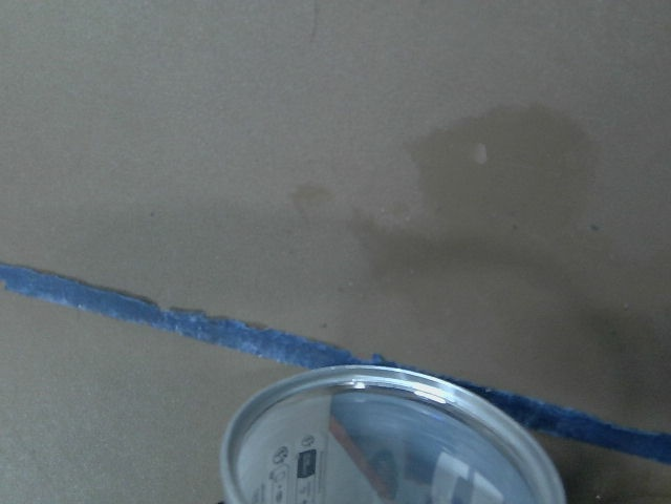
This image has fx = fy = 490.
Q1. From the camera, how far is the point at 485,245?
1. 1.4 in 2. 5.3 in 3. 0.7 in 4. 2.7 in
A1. 2.

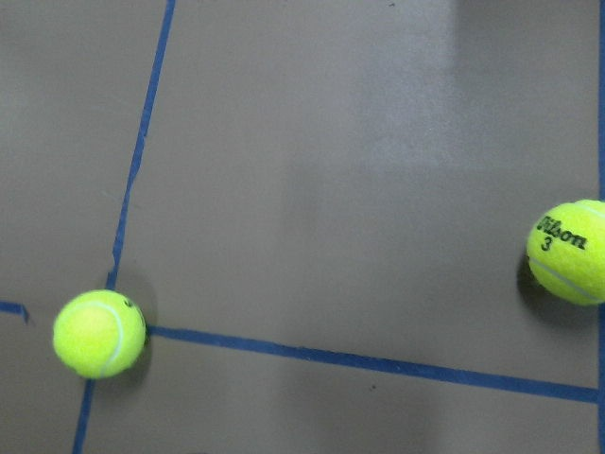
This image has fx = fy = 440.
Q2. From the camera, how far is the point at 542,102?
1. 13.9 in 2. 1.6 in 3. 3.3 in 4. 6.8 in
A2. 1.

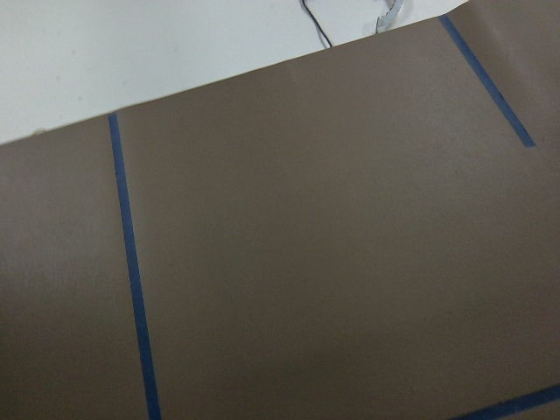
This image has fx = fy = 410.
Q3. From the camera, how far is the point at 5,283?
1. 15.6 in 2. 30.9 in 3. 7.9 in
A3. 1.

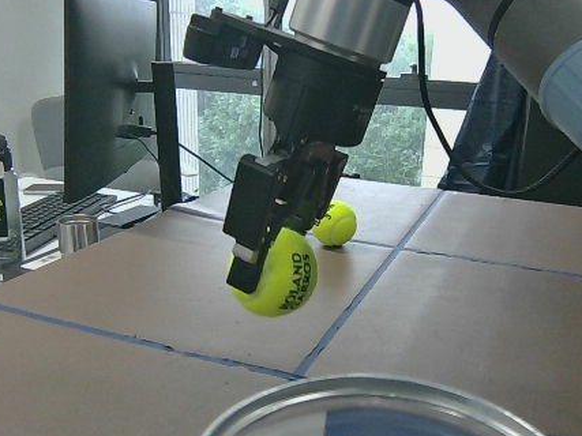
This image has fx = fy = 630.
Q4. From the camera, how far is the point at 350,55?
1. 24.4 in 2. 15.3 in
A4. 2.

